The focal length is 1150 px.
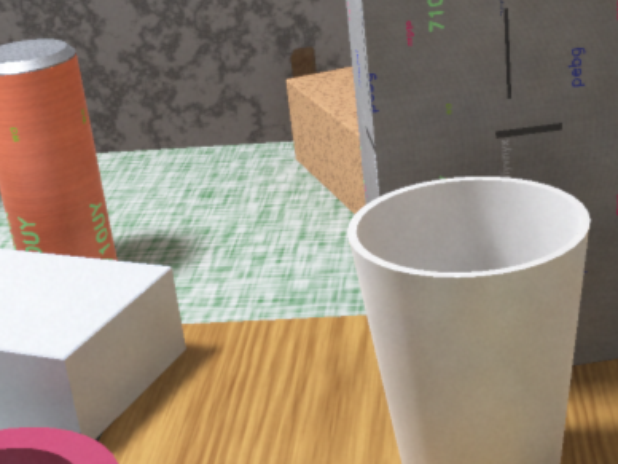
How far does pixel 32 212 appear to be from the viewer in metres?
0.61

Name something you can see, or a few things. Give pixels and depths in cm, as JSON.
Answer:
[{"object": "cup", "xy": [475, 335], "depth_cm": 37.6}, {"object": "box", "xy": [18, 335], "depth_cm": 49.9}]

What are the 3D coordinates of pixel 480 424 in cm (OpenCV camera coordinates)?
(5.9, 6.7, 39.6)

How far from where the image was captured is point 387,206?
1.415 feet

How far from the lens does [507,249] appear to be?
44.2 cm

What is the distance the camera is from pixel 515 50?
44.9 centimetres

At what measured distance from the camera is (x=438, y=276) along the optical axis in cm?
36.7

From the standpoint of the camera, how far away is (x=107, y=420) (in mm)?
508

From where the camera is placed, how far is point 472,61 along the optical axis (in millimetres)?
450

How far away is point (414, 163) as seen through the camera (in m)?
0.47
